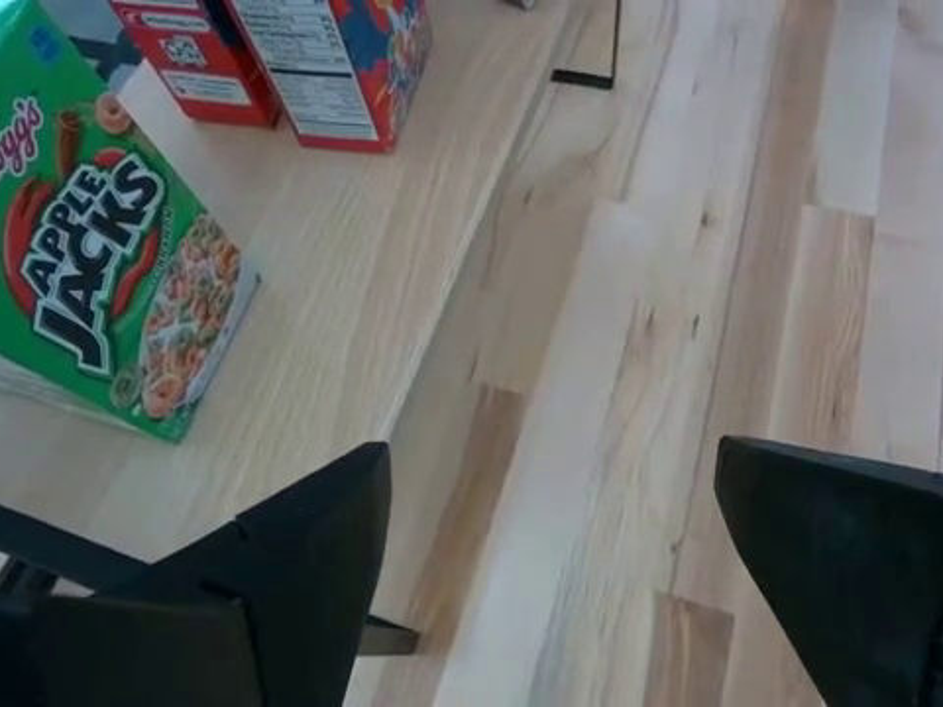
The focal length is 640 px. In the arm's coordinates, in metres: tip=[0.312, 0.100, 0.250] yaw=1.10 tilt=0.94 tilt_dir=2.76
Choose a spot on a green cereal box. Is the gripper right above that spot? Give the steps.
Green cereal box: pixel (44, 248)
Going straight down, the gripper lands at: (578, 667)
Offset right in the image ~ -0.121 m
Offset up in the image ~ 0.064 m
Image right, in the arm's axes = (cos(yaw), sin(yaw)) = (cos(1.10), sin(1.10)) = (0.454, 0.891)
Image up, in the arm's axes = (-sin(yaw), cos(yaw)) = (-0.891, 0.454)
Move = offset right * image right + offset up * image up = -0.121 * (0.454, 0.891) + 0.064 * (-0.891, 0.454) = (-0.112, -0.079) m
New position = tip + move = (0.312, 0.100) + (-0.112, -0.079) = (0.200, 0.021) m
Length of the move = sqrt((-0.112)**2 + (-0.079)**2) = 0.137 m
Lined up (within 0.02 m)? 0.137 >= 0.02, so no
